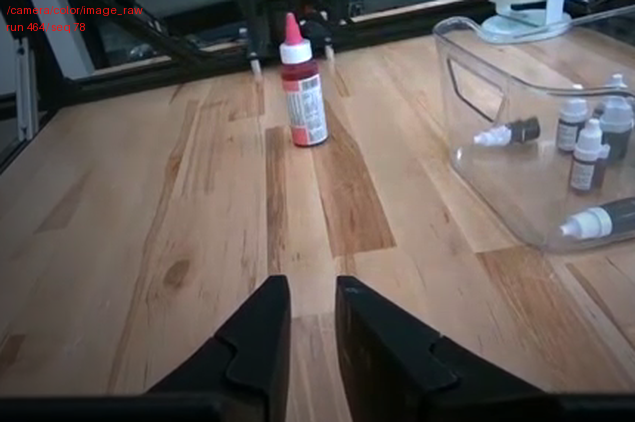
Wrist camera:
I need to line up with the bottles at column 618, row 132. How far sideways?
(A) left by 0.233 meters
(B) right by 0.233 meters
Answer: (B)
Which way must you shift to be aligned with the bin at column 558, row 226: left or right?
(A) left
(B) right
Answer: (B)
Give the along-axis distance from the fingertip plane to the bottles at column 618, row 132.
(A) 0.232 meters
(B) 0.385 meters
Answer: (A)
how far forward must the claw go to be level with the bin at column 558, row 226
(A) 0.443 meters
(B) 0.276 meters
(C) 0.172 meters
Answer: (C)
